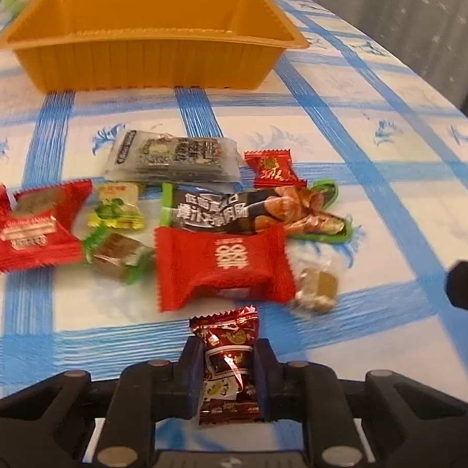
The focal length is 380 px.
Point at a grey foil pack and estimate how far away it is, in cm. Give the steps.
Location: (171, 155)
Edge pixels: (110, 154), (240, 162)
Span in the image = sqrt((240 - 110)**2 + (162 - 154)**2) = 130 px
Actual span ~ 8.3 cm
Distance from the camera = focal length * actual span / span in the image = 380 * 8.3 / 130 = 24.3 cm
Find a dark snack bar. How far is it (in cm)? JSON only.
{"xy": [240, 211], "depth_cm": 20.3}
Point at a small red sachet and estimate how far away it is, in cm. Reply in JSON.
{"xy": [272, 168], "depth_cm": 23.6}
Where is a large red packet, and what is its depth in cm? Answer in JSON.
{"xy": [222, 268], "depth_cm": 17.4}
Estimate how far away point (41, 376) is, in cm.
15.2
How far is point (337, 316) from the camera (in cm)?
19.3
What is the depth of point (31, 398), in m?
0.078
